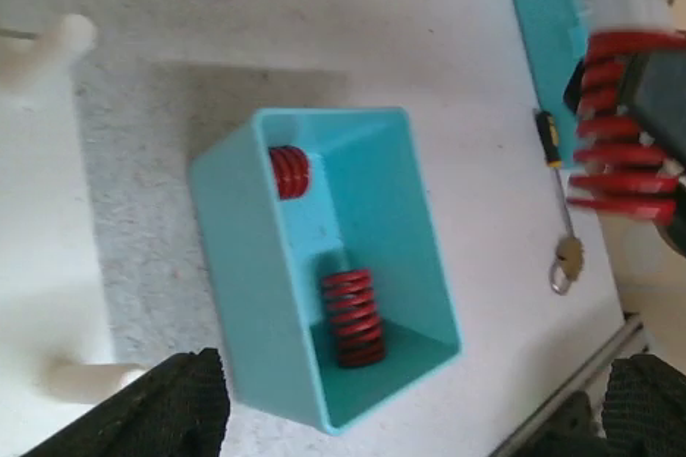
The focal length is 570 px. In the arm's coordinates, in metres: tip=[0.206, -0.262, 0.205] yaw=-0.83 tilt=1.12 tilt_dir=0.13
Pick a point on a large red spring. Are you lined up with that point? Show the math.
Large red spring: at (355, 321)
Where the gripper would land, going straight down: (35, 400)
Offset right in the image ≈ 0.150 m
Offset up in the image ≈ 0.046 m
Image right, in the arm's axes = (cos(yaw), sin(yaw)) = (cos(-0.83), sin(-0.83)) = (0.675, -0.738)
Image up, in the arm's axes = (-sin(yaw), cos(yaw)) = (0.738, 0.675)
Move = offset right * image right + offset up * image up = 0.150 * (0.675, -0.738) + 0.046 * (0.738, 0.675) = (0.135, -0.080) m
Target = tip + move = (0.206, -0.262) + (0.135, -0.080) = (0.341, -0.342) m
Length of the move = sqrt(0.135^2 + (-0.080)^2) = 0.157 m
Lined up (within 0.02 m)? 0.157 >= 0.02, so no
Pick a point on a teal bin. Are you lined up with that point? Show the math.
Teal bin: at (361, 216)
Where the gripper would land, going straight down: (35, 400)
Offset right in the image ≈ 0.152 m
Offset up in the image ≈ 0.109 m
Image right, in the arm's axes = (cos(yaw), sin(yaw)) = (cos(-0.83), sin(-0.83)) = (0.675, -0.738)
Image up, in the arm's axes = (-sin(yaw), cos(yaw)) = (0.738, 0.675)
Move = offset right * image right + offset up * image up = 0.152 * (0.675, -0.738) + 0.109 * (0.738, 0.675) = (0.183, -0.039) m
Target = tip + move = (0.206, -0.262) + (0.183, -0.039) = (0.389, -0.301) m
Length of the move = sqrt(0.183^2 + (-0.039)^2) = 0.187 m
Lined up (within 0.02 m)? 0.187 >= 0.02, so no
